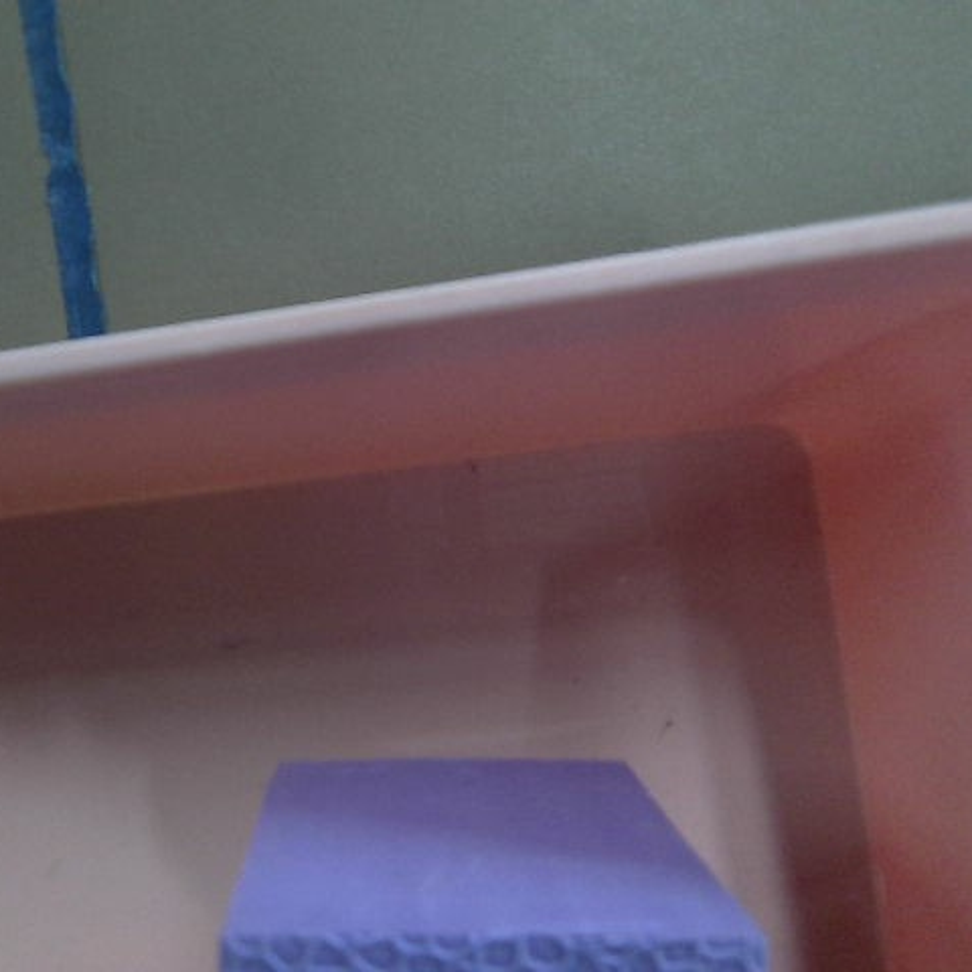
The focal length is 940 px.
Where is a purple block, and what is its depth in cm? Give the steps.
Location: (408, 865)
Opposite edges: (246, 866), (705, 866)
Size in the image = 705 - 246 = 459 px
Physical size ≈ 6.6 cm
Depth = focal length · physical size / size in the image = 940 · 6.6 / 459 = 13.5 cm
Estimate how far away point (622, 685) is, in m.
0.202
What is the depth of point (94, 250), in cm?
22.8
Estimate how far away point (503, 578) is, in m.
0.207
